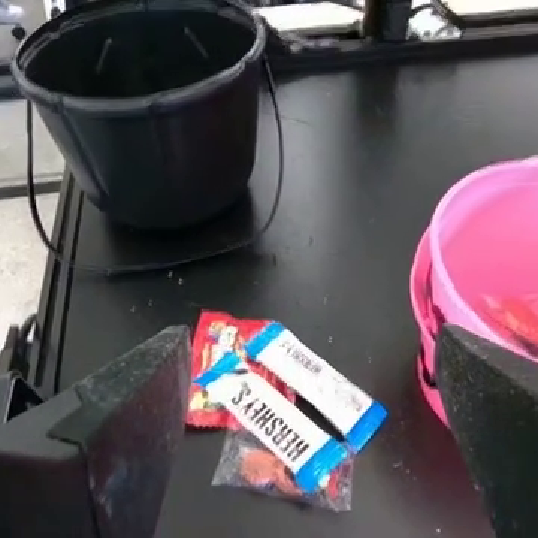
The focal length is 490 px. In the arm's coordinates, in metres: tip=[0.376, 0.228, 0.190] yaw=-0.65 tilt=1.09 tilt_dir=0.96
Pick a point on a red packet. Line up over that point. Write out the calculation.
Red packet: at (223, 331)
Going straight down, the gripper lands: below the image
Offset right in the image: about -0.059 m
Offset up in the image: about 0.129 m
Image right, in the arm's axes = (cos(yaw), sin(yaw)) = (cos(-0.65), sin(-0.65)) = (0.796, -0.605)
Image up, in the arm's axes = (-sin(yaw), cos(yaw)) = (0.605, 0.796)
Move = offset right * image right + offset up * image up = -0.059 * (0.796, -0.605) + 0.129 * (0.605, 0.796) = (0.031, 0.138) m
Goal = tip + move = (0.376, 0.228) + (0.031, 0.138) = (0.407, 0.366) m
Distance to move = sqrt(0.031^2 + 0.138^2) = 0.141 m
Lined up to begin with (within 0.02 m)? 0.141 >= 0.02, so no
